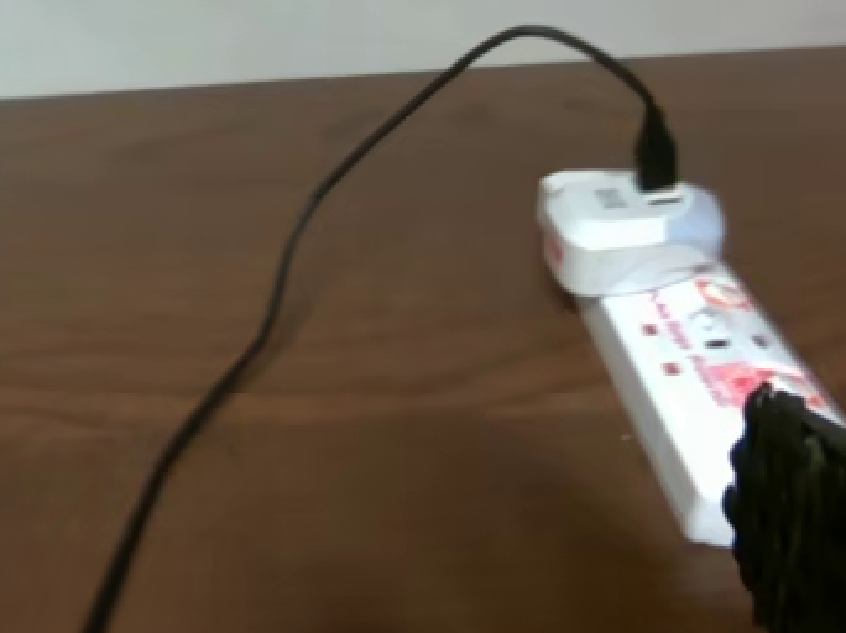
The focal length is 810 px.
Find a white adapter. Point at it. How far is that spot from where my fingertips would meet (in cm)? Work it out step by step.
Where the fingertips would meet: at (317, 495), depth ≈ 9.5 cm
White adapter: at (627, 238), depth ≈ 32.2 cm
Ahead = object depth - fingertip depth = 32.2 - 9.5 = 22.7 cm
Right of the fingertips ≈ 12.4 cm
Down from the fingertips ≈ -2.0 cm
Straight-line distance = sqrt(ahead^2 + right^2 + down^2) = sqrt(22.7^2 + 12.4^2 + (-2.0)^2) = 25.9 cm
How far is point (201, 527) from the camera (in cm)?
28.3
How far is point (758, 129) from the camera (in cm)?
50.5
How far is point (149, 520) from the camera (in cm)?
28.7
